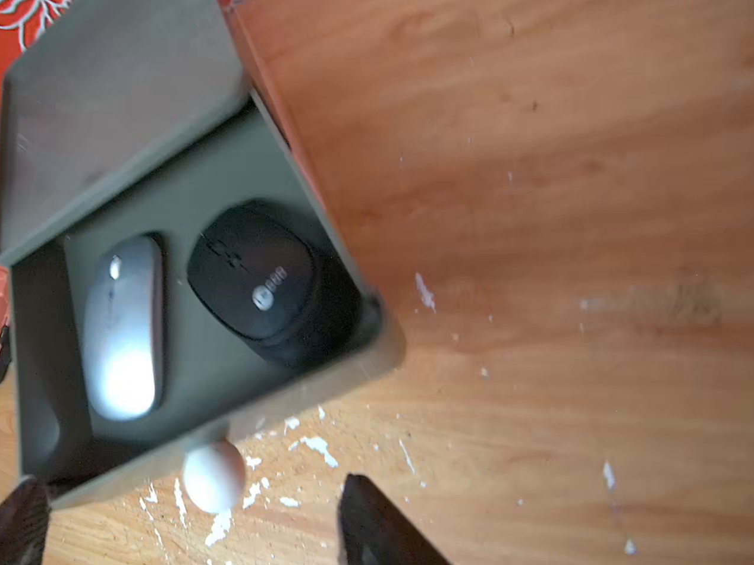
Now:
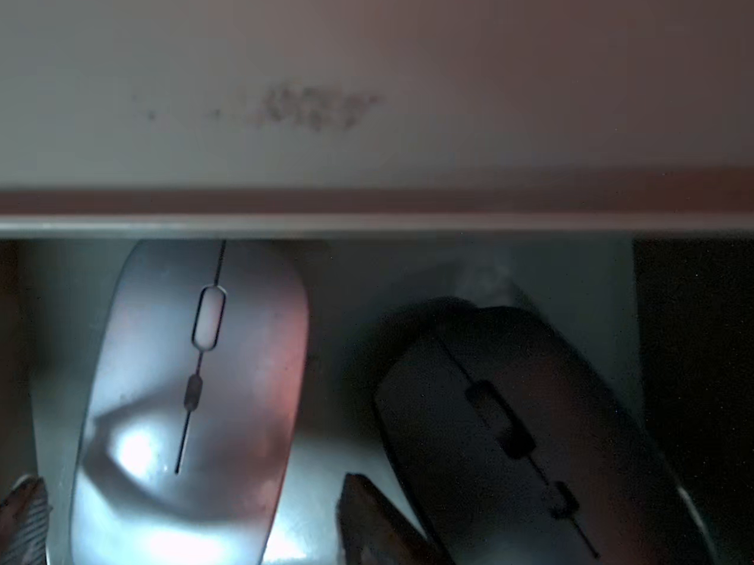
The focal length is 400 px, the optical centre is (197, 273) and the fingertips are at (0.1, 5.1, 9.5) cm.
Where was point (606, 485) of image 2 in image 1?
[258, 246]
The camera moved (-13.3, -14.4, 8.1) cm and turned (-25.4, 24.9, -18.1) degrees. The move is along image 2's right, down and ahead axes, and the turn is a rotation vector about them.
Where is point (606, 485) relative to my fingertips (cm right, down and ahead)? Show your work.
Same point in image 1: (258, 246)
Lens distortion: small
With the camera's turn undone = (258, 246) rotated by (25.4, -24.9, 18.1) degrees = (116, 40)
Shift in x = 116 - 606 = -490 px
Pixels from centre = 116 - 197 = -81 px
Depth = (focal length × move right - pixels from centre × move ahead) / shift = (400 × (-13.3) - (-81) × 8.1) / (-490) = (-5320 - (-656.1)) / (-490) = -4663.9 / (-490) = 9.5 cm
Right of the camera ≈ 9.8 cm
Down from the camera ≈ 4.7 cm
Offset = (right, down, depth) - fingertips = (9.8, 4.7, 9.5) - (0.1, 5.1, 9.5) = (9.7, -0.4, 0.0) cm
Between the fingers? no
